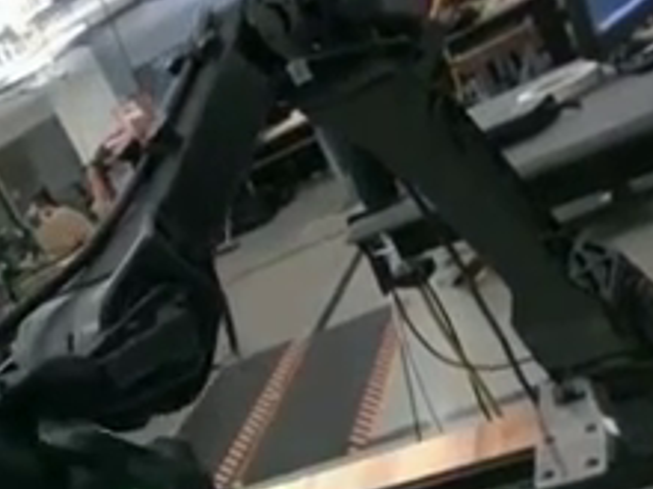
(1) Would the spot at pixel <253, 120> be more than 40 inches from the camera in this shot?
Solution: No.
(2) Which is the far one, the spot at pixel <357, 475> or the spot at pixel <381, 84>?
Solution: spot at pixel <357, 475>
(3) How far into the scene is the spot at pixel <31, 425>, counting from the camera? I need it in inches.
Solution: 12.6
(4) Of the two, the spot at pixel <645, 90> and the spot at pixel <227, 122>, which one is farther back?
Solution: spot at pixel <645, 90>
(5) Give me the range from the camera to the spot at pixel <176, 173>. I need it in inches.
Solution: 15.7
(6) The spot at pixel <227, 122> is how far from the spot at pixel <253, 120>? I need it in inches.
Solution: 0.6
